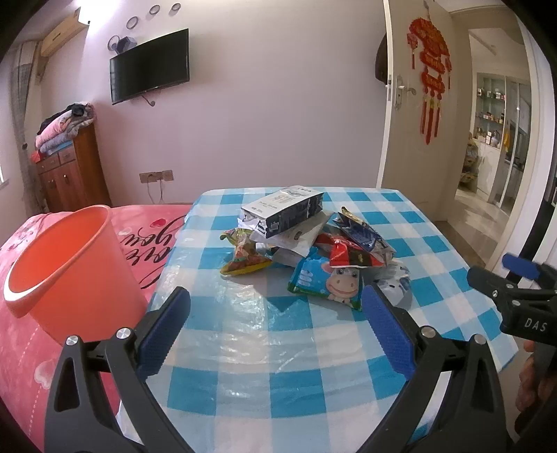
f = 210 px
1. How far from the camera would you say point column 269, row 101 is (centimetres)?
The camera is 126.7 cm from point column 269, row 101.
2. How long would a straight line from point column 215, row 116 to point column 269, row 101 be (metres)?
~0.396 m
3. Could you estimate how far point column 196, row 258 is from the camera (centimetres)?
The camera is 35.2 cm from point column 196, row 258.
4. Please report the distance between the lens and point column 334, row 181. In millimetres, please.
Close to 1586 mm.
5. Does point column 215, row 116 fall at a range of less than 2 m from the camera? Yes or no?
Yes.
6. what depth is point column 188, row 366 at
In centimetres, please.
About 19.3 cm from the camera.
